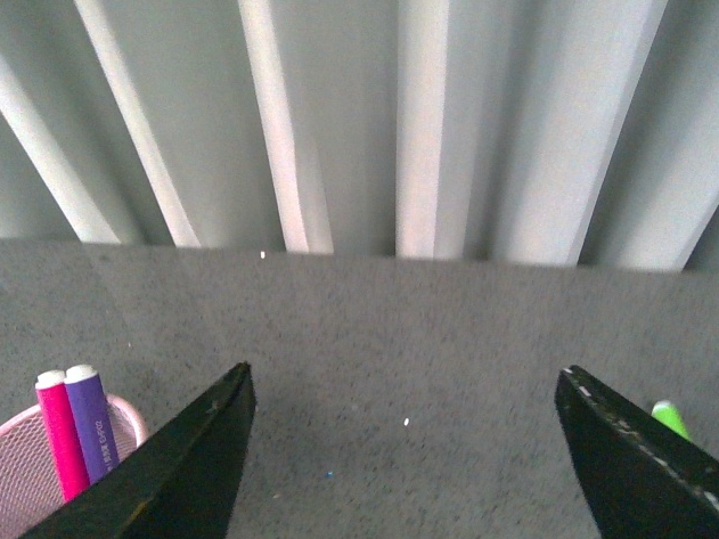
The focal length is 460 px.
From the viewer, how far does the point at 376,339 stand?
0.461m

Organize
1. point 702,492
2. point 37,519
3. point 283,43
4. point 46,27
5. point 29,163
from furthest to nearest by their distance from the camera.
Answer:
1. point 29,163
2. point 46,27
3. point 283,43
4. point 37,519
5. point 702,492

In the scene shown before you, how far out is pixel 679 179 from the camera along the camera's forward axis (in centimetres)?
40.4

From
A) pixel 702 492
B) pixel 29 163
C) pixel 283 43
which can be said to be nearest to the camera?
pixel 702 492

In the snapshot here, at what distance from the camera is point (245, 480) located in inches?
13.37

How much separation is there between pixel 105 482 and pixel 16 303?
591 mm

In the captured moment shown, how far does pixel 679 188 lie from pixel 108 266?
632mm

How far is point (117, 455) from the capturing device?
0.889 feet

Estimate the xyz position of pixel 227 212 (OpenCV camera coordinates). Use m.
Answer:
(-0.146, -0.063, 0.503)

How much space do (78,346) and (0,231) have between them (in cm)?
19.2

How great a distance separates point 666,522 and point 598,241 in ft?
1.513

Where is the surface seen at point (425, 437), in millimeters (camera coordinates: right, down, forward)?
(53, 136, 365)

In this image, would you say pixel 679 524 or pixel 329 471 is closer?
pixel 679 524

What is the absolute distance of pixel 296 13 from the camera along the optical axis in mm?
367

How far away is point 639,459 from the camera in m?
0.071

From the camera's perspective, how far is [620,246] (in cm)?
46.5

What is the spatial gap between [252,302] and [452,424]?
0.259 meters

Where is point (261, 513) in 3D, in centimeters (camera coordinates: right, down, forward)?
(-6.9, 17.3, 31.8)

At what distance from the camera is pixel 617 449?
77mm

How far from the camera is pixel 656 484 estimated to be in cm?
6.8

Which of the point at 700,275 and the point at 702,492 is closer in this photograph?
the point at 702,492

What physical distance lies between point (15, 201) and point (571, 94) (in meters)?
0.601

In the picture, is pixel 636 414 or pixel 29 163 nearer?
pixel 636 414
